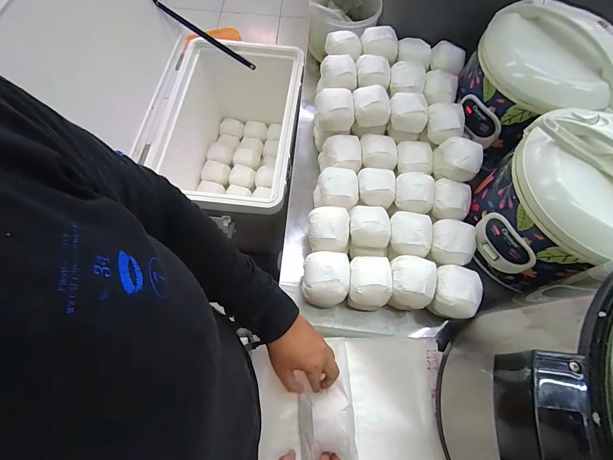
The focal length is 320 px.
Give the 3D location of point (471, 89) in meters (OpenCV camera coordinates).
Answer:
(0.307, -0.262, 0.594)

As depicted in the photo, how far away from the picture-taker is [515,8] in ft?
1.867

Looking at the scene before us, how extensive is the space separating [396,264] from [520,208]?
0.642 feet

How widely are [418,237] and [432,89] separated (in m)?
0.316

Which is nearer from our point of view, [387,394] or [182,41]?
[387,394]

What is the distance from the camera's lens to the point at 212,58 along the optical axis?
2.992 feet

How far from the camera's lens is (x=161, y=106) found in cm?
81.4

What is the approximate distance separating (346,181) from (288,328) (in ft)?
0.908

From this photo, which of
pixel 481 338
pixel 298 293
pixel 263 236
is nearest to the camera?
pixel 481 338

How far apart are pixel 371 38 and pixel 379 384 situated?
662 millimetres

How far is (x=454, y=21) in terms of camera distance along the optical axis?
659mm

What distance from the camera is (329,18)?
0.713 m

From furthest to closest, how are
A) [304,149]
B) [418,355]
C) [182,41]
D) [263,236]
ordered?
[263,236], [182,41], [304,149], [418,355]

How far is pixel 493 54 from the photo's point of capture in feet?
1.919

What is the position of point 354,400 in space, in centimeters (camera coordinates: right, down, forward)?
(7.5, 26.7, 50.1)

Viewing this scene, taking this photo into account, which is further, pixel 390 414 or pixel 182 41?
pixel 182 41

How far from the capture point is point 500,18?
0.585 m

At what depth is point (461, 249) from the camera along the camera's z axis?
536 millimetres

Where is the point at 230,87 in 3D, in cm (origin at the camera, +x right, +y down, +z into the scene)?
(-24.0, -44.8, 100.1)

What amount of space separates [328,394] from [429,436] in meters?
0.164

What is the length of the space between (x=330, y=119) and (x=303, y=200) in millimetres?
164

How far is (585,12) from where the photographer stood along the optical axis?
0.561 m

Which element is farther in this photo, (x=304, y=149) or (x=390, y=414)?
(x=304, y=149)
